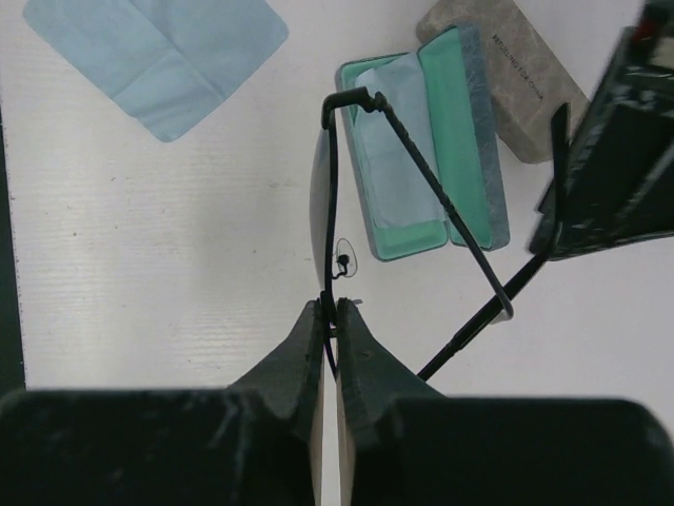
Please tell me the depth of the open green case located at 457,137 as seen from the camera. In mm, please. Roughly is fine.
330

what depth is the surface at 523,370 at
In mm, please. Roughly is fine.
440

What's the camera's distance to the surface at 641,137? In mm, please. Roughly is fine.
138

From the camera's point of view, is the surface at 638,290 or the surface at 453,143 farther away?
surface at 638,290

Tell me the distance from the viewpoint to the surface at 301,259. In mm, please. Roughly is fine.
377

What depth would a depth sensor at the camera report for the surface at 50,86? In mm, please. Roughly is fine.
319

